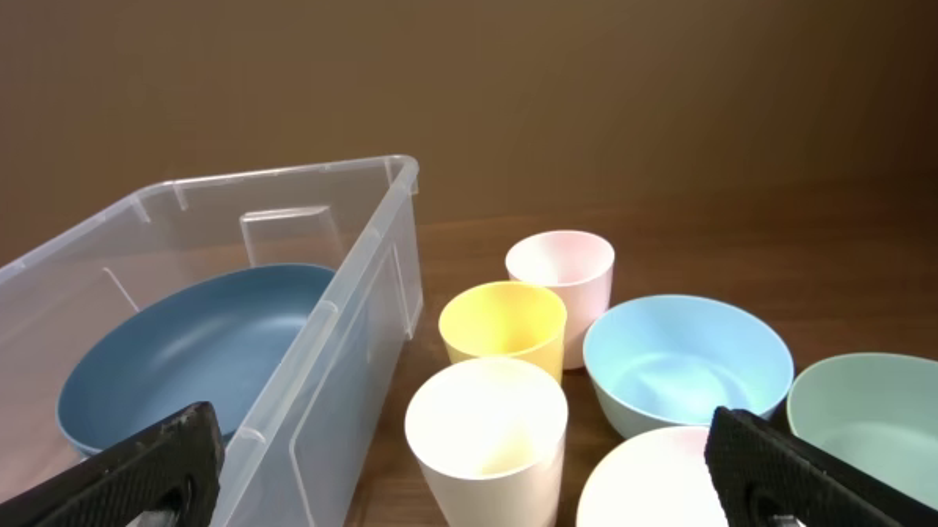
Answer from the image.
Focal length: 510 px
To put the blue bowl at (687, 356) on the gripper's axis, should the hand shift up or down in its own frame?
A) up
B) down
B)
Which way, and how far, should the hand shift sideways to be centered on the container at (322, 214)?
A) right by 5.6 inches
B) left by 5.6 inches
B)
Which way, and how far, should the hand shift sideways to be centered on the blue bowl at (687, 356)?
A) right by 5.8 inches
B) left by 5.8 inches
A)
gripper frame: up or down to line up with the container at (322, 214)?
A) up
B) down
B)
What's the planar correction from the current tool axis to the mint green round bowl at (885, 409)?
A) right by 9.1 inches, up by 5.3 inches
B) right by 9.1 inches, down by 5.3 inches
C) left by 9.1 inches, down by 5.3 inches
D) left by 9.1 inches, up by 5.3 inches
B)
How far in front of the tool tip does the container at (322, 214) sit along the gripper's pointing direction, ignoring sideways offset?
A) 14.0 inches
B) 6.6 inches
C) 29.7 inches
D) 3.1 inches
A)
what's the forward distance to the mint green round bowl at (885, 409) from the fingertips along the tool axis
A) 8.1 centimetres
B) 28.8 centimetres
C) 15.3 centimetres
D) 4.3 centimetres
C)
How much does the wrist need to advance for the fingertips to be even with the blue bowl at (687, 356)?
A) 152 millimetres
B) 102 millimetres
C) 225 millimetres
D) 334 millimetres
C)
